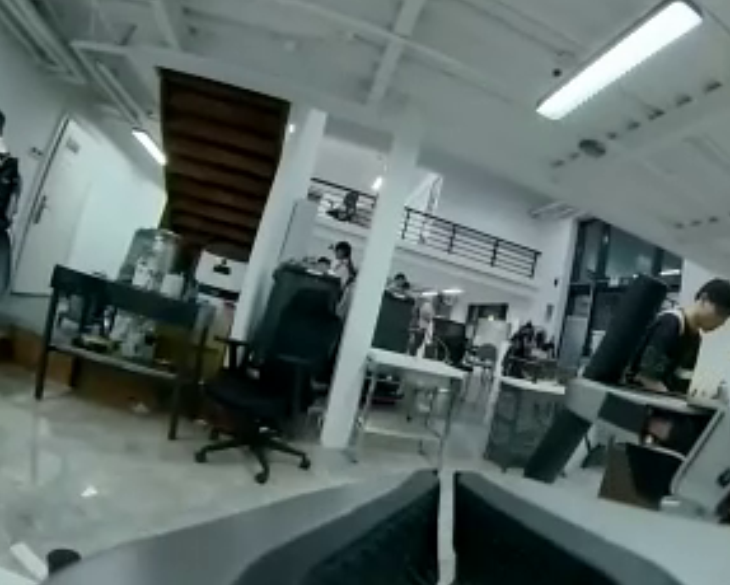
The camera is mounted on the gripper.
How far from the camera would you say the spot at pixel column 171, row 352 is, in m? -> 3.01 metres
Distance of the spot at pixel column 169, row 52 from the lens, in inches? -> 112 inches
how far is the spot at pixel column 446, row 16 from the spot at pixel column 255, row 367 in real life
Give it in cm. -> 296 centimetres
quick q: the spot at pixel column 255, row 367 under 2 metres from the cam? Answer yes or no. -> no
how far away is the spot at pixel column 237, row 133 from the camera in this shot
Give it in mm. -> 3837 millimetres
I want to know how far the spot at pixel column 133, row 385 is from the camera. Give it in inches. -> 111 inches
